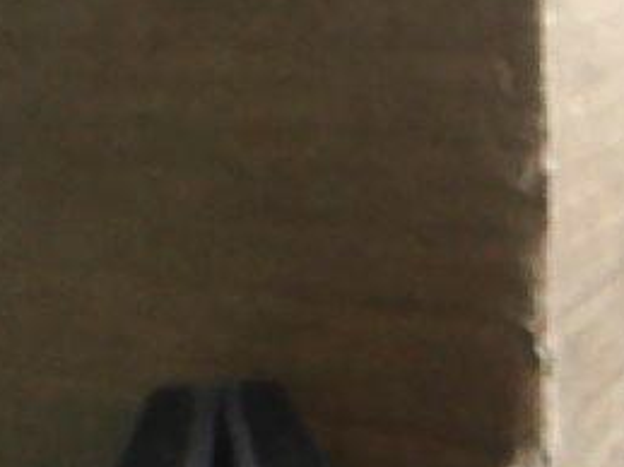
From where the camera is, is point (138,446) the more distant one compared to point (112,203)?
Answer:
No
From where the camera is, is point (95,352) the more distant one compared to point (365,75)?
Answer:
Yes
How far does the camera sit from point (177,123)?
Answer:
About 12.0 cm.
How far from the camera would you say point (174,297) is?
Answer:
The camera is 12.6 cm from point (174,297).
Please estimate how far point (112,203) lies from point (95,352).
Answer:
~1.8 cm
How far into the scene is point (314,429), counting from the camera?
Answer:
I'd say 12.0 cm.
